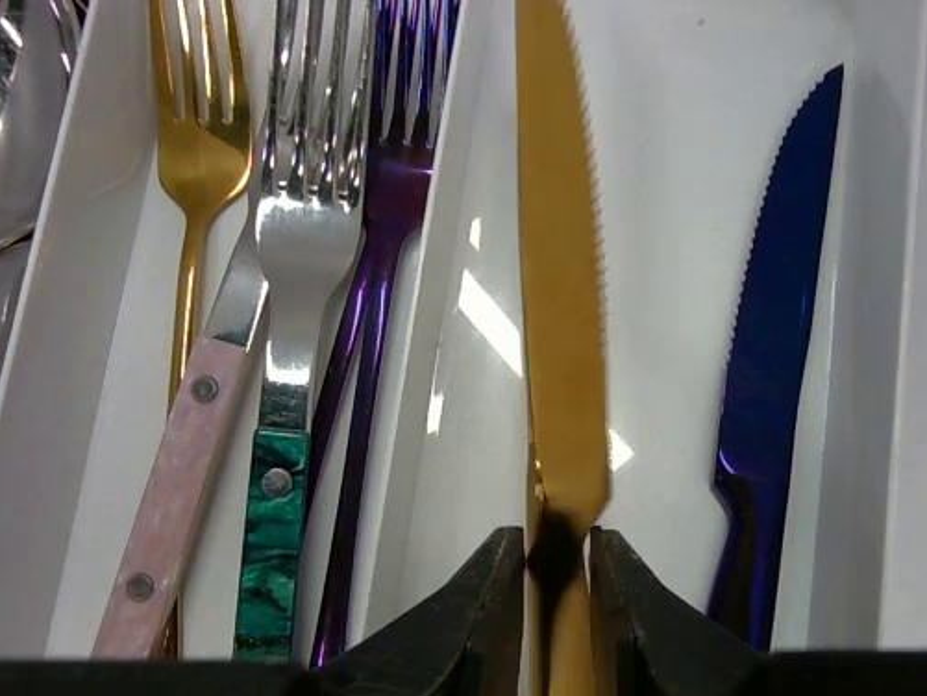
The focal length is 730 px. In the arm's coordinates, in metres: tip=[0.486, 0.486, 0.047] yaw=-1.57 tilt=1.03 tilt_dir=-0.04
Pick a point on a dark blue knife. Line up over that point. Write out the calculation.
Dark blue knife: at (783, 278)
Going straight down, the gripper lands at: (554, 543)
Error right in the picture ~ 0.058 m
Error up in the picture ~ 0.066 m
Picture right, in the arm's axes = (cos(yaw), sin(yaw)) = (cos(-1.57), sin(-1.57)) = (0.001, -1.000)
Picture up, in the arm's axes = (-sin(yaw), cos(yaw)) = (1.000, 0.001)
Move = error right * picture right + error up * picture up = 0.058 * (0.001, -1.000) + 0.066 * (1.000, 0.001) = (0.066, -0.058) m
Goal = tip + move = (0.486, 0.486) + (0.066, -0.058) = (0.552, 0.428) m
Distance to move = sqrt(0.066**2 + (-0.058)**2) = 0.088 m
Lined up to begin with (within 0.02 m)? 0.088 >= 0.02, so no
